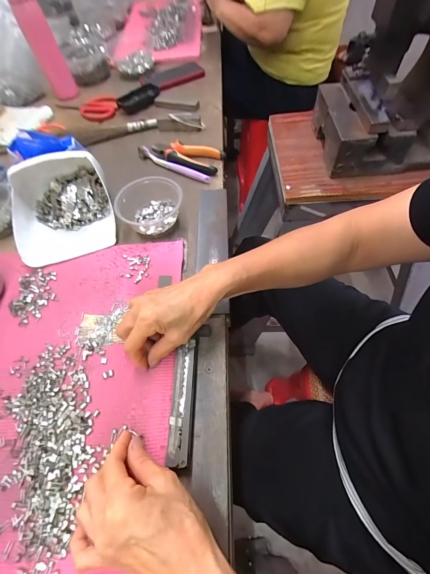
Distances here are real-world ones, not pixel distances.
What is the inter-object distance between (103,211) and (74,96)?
494mm

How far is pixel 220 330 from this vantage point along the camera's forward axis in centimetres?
37.0

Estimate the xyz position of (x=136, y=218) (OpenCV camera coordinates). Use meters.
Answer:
(-0.134, -0.118, 0.472)

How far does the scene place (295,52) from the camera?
35.43 inches

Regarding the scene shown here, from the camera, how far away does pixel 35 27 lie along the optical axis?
2.014 ft

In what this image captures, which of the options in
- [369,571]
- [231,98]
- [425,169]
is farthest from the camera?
[231,98]

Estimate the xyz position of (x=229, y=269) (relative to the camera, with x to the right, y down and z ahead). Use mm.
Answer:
(16, -20, 314)

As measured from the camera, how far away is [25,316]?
0.388 metres

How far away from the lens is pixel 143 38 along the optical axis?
80.0 centimetres

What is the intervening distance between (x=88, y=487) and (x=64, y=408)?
0.104 metres

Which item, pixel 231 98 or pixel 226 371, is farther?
pixel 231 98

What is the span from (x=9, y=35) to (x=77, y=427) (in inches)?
34.74

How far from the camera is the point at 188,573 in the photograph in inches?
7.68

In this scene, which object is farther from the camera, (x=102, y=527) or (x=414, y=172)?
(x=414, y=172)

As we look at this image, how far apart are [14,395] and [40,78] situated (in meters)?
0.803

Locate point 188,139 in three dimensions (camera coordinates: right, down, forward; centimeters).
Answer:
(-6.1, -33.4, 62.4)

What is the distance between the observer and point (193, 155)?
1.860 feet

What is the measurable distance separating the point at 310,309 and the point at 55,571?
0.515 meters

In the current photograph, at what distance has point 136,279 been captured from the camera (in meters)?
0.402

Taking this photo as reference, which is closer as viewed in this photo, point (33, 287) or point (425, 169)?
point (33, 287)

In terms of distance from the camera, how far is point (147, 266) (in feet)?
1.365

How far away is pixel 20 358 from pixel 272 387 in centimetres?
78.8

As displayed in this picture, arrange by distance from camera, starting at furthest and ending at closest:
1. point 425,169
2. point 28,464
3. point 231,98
1. point 231,98
2. point 425,169
3. point 28,464
